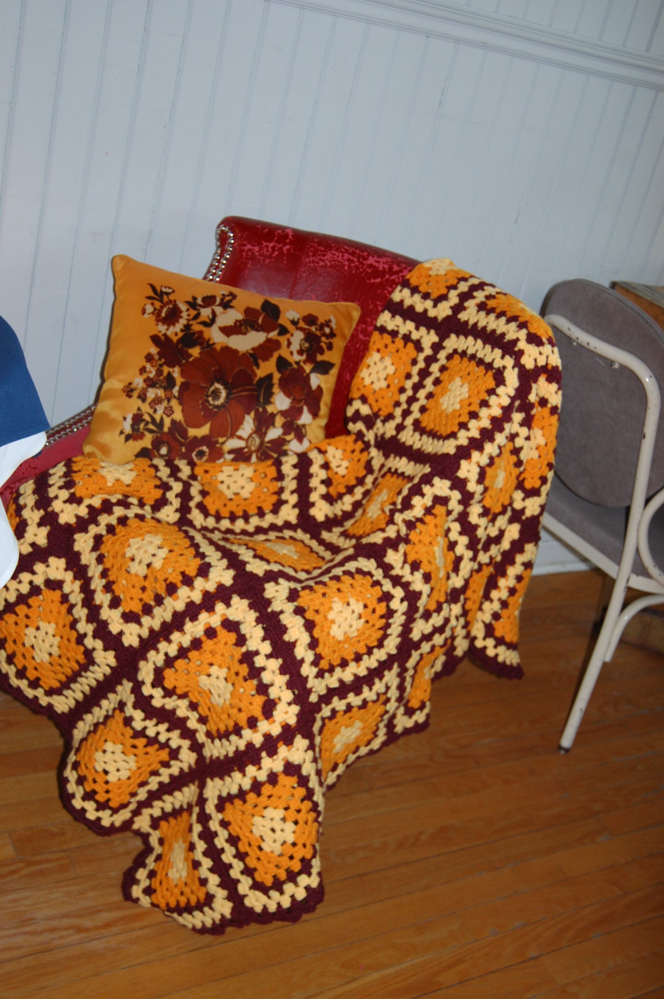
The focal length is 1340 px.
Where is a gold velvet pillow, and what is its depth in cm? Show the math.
Location: (212, 371)
Edges: (105, 374), (338, 362)
Size in pixels = √((338 − 105)² + (374 − 362)²) = 233 px
Actual size ≈ 38.3 cm
Distance = focal length × actual size / size in pixels = 1340 × 38.3 / 233 = 220.3 cm
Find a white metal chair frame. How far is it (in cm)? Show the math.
Location: (630, 533)
Edges: (567, 749), (627, 351)
Size in pixels = √((627 − 567)² + (749 − 351)²) = 402 px
Actual size ≈ 71.0 cm
Distance = focal length × actual size / size in pixels = 1340 × 71.0 / 402 = 236.7 cm
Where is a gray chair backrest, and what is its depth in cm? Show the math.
Location: (604, 394)
Edges: (596, 284), (610, 505)
Size in pixels = √((610 − 596)² + (505 − 284)²) = 221 px
Actual size ≈ 39.0 cm
Distance = focal length × actual size / size in pixels = 1340 × 39.0 / 221 = 236.5 cm
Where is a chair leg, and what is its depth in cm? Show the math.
Location: (594, 662)
Edges: (564, 752), (616, 582)
Size in pixels = √((616 − 564)² + (752 − 582)²) = 178 px
Actual size ≈ 32.6 cm
Distance = focal length × actual size / size in pixels = 1340 × 32.6 / 178 = 245.4 cm
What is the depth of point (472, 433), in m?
2.122
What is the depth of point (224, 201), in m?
2.471
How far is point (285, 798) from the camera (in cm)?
190.9
